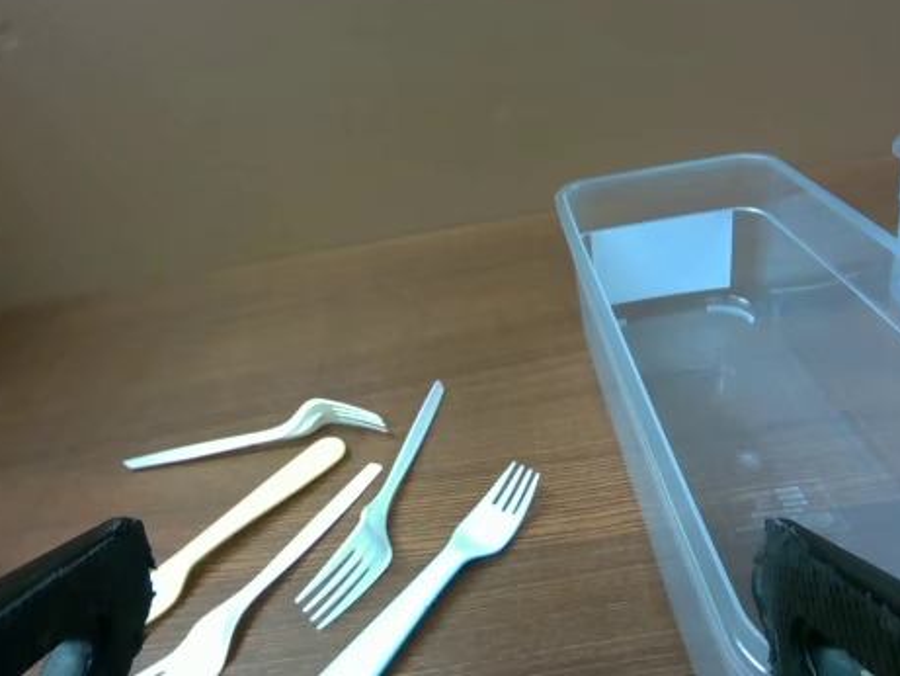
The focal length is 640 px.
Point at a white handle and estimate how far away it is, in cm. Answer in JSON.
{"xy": [323, 454], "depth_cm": 36.9}
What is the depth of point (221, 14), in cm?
51.1
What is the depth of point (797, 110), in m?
0.562
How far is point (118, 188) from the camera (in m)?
0.588
